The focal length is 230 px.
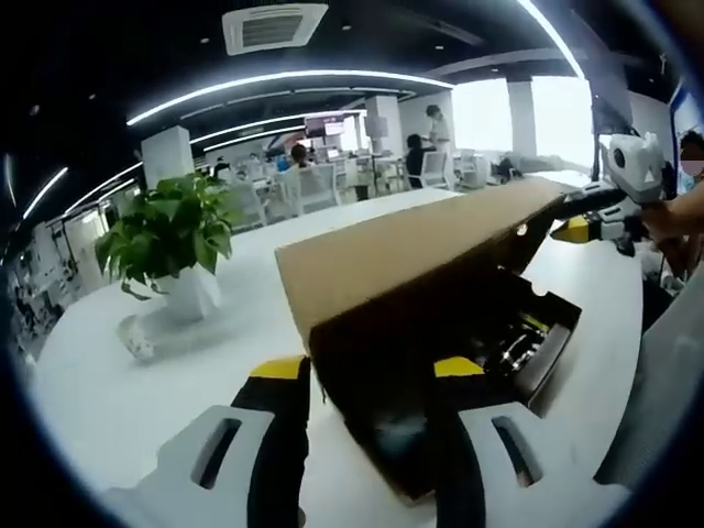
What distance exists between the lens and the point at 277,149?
5674mm

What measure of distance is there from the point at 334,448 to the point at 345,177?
17.311ft

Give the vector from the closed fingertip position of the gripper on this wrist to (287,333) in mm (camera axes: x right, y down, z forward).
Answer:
(-123, 84, 242)

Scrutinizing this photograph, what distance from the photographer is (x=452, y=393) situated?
0.219ft

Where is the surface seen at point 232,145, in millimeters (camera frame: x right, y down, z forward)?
(-3629, -3054, 5305)

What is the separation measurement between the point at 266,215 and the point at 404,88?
5.304m

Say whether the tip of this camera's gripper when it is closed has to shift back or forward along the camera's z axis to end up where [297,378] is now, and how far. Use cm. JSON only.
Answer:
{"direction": "back", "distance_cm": 4.4}

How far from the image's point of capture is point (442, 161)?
116.78 inches

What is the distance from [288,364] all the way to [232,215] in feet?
1.564

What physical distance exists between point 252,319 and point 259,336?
0.179 ft

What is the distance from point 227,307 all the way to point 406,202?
0.839 m

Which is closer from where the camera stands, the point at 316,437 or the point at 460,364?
the point at 460,364

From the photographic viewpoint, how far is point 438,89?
4.949 meters

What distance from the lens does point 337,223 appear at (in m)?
0.861

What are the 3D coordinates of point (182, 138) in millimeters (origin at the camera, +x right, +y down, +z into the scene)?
(-4130, -2674, 3643)

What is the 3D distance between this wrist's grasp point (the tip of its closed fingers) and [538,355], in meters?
0.216

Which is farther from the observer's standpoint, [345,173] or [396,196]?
[345,173]

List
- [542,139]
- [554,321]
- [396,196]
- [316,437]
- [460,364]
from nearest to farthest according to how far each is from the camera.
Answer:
[460,364], [316,437], [554,321], [396,196], [542,139]

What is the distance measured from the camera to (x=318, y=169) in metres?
2.193

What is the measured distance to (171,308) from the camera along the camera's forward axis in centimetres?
37.6

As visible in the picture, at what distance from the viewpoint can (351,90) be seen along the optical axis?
16.886ft

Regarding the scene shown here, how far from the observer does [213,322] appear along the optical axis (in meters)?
0.398

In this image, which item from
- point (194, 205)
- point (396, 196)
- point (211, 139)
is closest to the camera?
point (194, 205)

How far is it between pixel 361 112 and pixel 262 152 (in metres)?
3.064

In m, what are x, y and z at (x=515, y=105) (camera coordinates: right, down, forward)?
(3.321, -3.233, 3.432)

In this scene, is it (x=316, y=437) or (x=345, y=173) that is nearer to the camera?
(x=316, y=437)

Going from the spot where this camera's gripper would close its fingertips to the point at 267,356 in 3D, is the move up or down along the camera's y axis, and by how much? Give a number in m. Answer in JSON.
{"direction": "down", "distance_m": 0.110}
